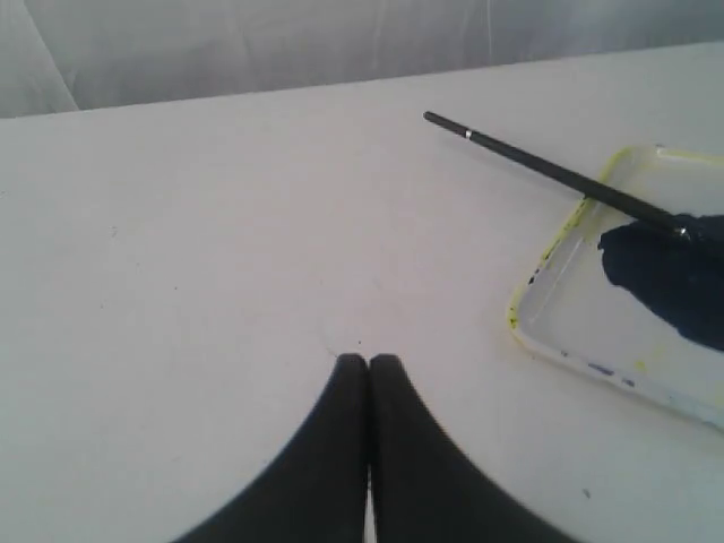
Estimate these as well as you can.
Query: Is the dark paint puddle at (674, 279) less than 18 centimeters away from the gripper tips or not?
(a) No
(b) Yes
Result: a
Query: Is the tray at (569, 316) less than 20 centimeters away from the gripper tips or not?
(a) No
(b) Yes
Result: a
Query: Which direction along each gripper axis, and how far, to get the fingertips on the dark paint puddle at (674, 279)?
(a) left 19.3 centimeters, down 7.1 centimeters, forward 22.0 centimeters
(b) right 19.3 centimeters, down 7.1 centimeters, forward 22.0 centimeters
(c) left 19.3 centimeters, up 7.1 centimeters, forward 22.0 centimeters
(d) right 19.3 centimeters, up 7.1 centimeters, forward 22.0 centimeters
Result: b
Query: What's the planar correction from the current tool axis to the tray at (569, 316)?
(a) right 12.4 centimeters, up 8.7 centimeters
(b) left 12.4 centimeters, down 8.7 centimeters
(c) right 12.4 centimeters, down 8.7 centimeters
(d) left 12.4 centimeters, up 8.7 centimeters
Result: c
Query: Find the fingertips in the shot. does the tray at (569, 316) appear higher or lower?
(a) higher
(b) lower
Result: a
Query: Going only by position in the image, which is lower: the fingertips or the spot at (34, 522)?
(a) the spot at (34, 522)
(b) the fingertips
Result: a
